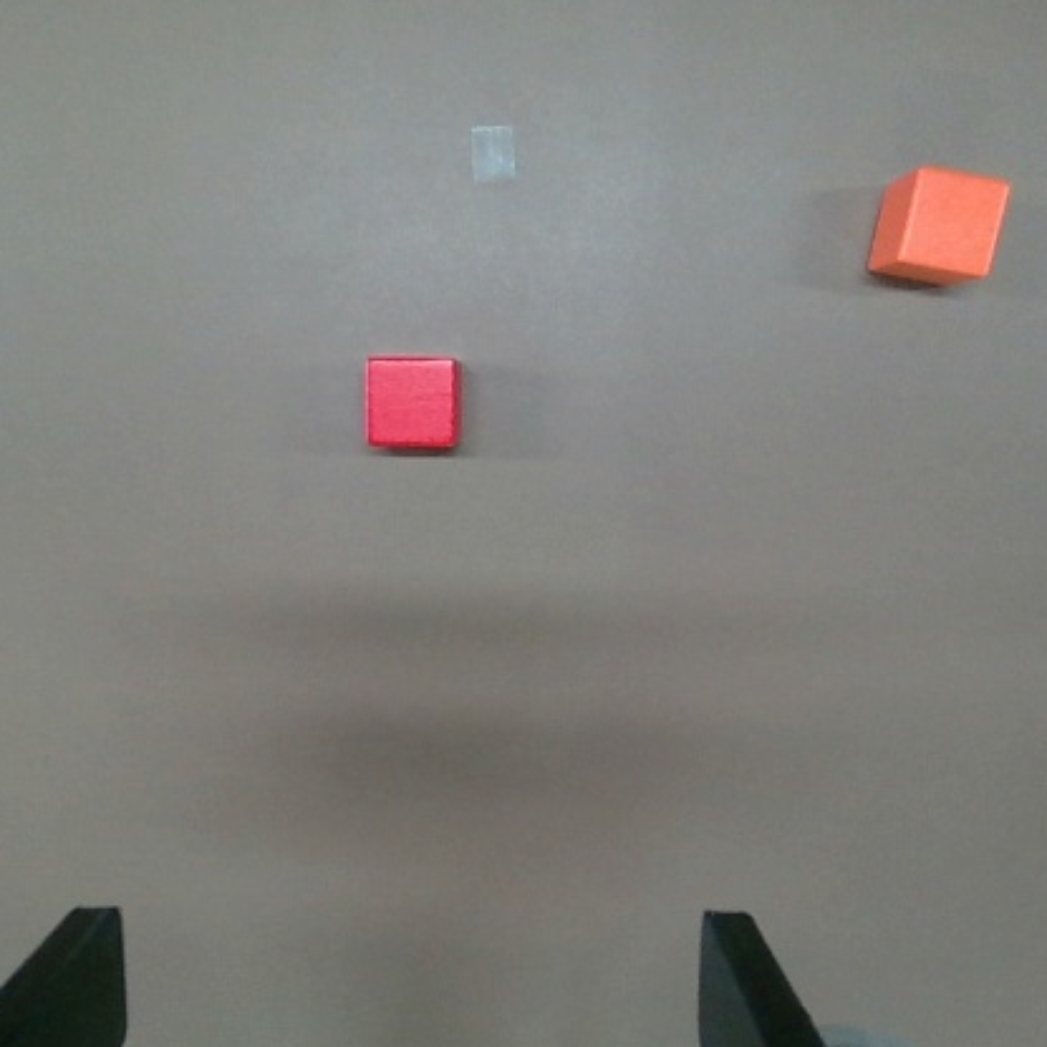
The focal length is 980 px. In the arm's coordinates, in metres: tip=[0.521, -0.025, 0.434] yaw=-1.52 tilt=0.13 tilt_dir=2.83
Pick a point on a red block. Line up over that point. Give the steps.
Red block: at (415, 389)
Spot straight below the gripper: (494, 512)
Offset right in the image ≈ -0.041 m
Offset up in the image ≈ 0.076 m
Image right, in the arm's axes = (cos(yaw), sin(yaw)) = (cos(-1.52), sin(-1.52)) = (0.051, -0.999)
Image up, in the arm's axes = (-sin(yaw), cos(yaw)) = (0.999, 0.051)
Move = offset right · image right + offset up · image up = -0.041 · (0.051, -0.999) + 0.076 · (0.999, 0.051) = (0.074, 0.045) m
Target = tip + move = (0.521, -0.025) + (0.074, 0.045) = (0.595, 0.020) m
Length of the move = √(0.074² + 0.045²) = 0.087 m
Lined up already (within 0.02 m)? 0.087 ≥ 0.02, so no
